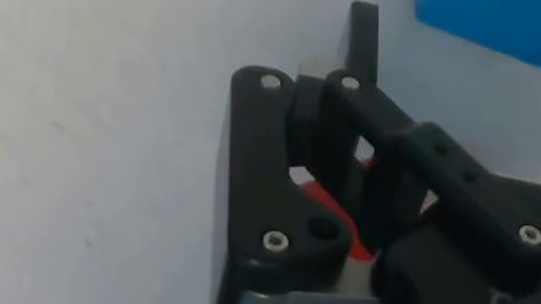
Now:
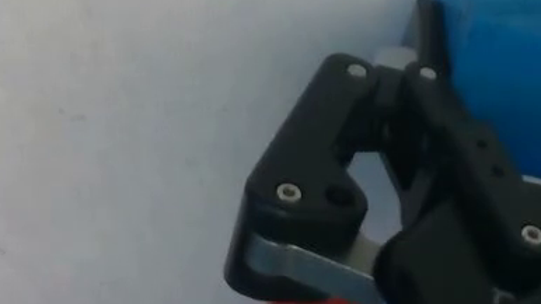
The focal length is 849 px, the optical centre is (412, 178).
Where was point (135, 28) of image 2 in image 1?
out of view
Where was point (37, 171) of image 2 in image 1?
[91, 48]
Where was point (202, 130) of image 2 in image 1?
[238, 11]
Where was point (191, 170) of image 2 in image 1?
[228, 50]
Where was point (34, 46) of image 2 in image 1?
out of view
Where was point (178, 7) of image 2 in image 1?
out of view
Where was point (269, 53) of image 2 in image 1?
out of view
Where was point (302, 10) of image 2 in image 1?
out of view
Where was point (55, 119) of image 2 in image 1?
out of view
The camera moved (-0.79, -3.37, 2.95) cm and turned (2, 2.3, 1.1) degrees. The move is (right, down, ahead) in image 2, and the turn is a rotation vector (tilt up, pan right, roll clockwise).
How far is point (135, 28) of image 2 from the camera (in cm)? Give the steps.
Same point in image 1: out of view, so can't triangulate
Depth ~ 26.7 cm
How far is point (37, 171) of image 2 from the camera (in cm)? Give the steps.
Same point in image 1: (91, 48)
Lens distortion: small
With the camera's turn undone = (91, 48) rotated by (-2, -2.3, -1.1) degrees = (51, 83)
Disparity in y = 83 - 171 = -88 px
Pixels from centre = 83 - 178 = -95 px
Depth = (focal length * move down - pixels from centre * move ahead) / disparity = (849 * (-3.37) - (-95) * 2.95) / (-88) = (-2861.13 - (-280.25)) / (-88) = -2580.88 / (-88) = 29.3 cm
